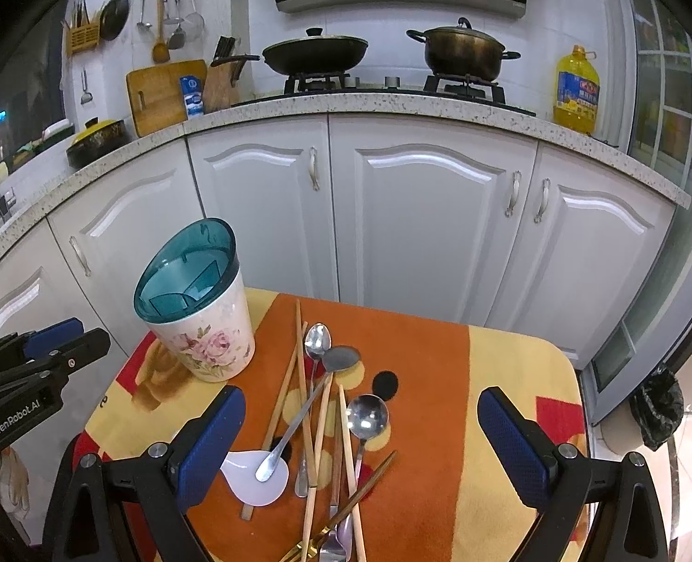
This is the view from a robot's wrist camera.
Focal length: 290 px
How far into the scene is the white plastic spoon at column 257, row 479, counting from the camera?
~0.195 m
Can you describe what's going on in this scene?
Robot arms with dark grippers reach over a table with a colorful cloth, where utensils lie in a loose pile near a floral container. Behind the table is a kitchen with white cabinets, a curved countertop and cookware sitting on a stove.
Need depth of the point at column 308, row 544 from the camera.
~0.153 m
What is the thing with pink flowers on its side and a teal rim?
It's a container that looks like a utensil holder, with dividers inside.
Give the depth of the surface at column 198, row 423 relative to the camera.
~0.077 m
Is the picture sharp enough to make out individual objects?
Yes, the image is fairly clear and evenly lit, so most objects are easy to make out.
